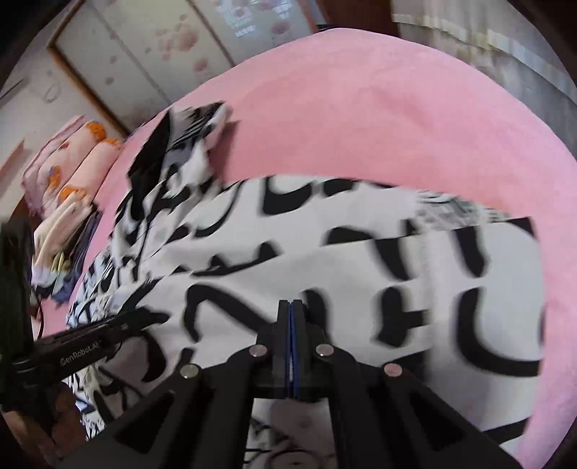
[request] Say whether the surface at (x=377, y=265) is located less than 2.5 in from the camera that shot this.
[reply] no
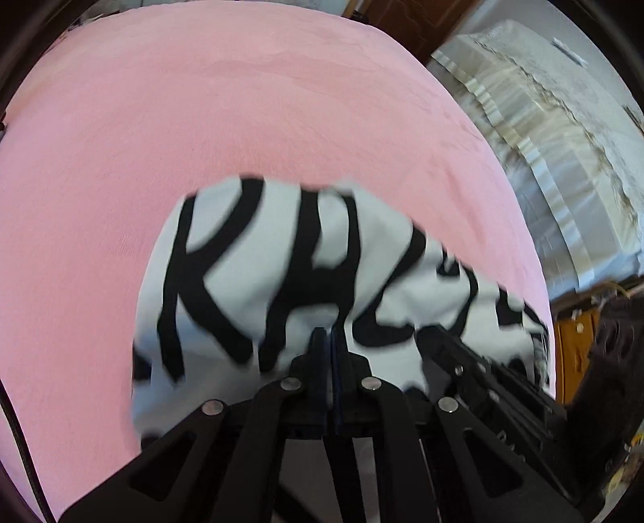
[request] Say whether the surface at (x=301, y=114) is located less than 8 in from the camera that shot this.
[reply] no
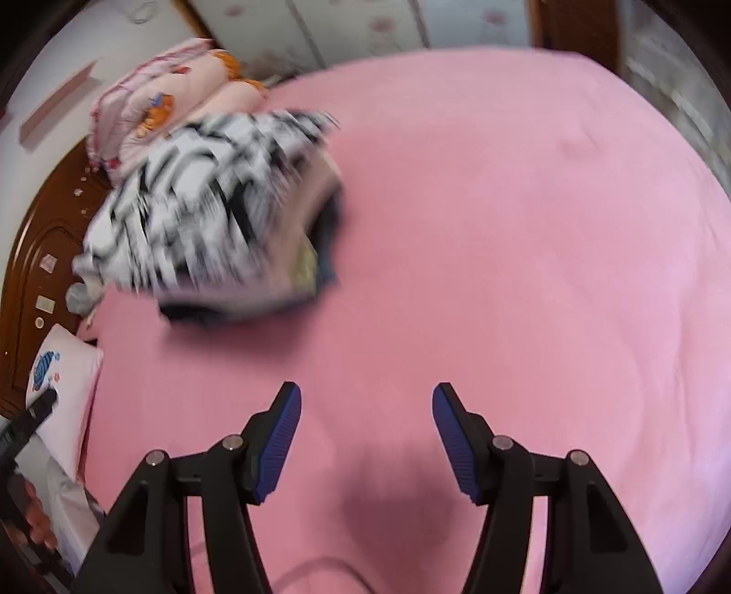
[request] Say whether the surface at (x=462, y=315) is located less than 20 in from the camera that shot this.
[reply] yes
